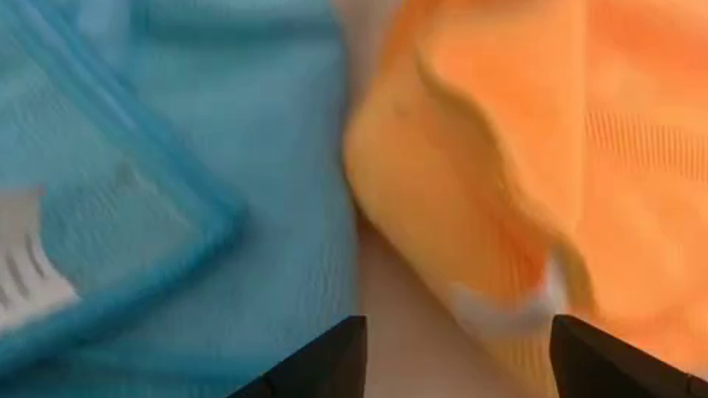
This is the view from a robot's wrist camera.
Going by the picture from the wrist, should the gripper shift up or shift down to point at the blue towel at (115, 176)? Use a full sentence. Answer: In the camera picture, the jaws need to travel toward the blue towel at (115, 176) by going up.
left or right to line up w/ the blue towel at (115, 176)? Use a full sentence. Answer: In the photo, the blue towel at (115, 176) is found to the left of the gripper.
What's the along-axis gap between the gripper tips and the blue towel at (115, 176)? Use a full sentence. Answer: Moving straight along its axis, the tool tip reaches the level of the blue towel at (115, 176) after 1.1 inches.
